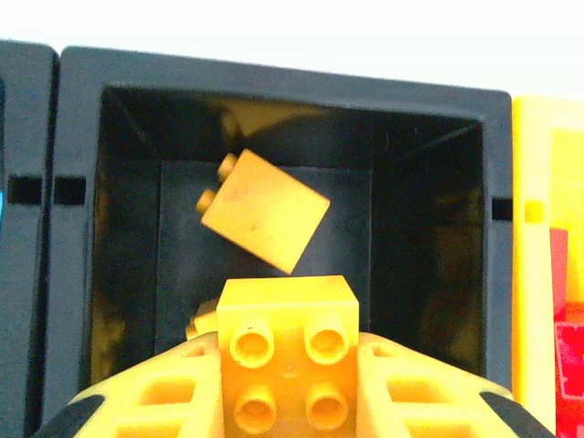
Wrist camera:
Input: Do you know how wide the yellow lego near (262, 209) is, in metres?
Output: I'd put it at 0.038 metres.
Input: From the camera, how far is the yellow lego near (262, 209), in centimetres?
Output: It's about 13.2 centimetres away.
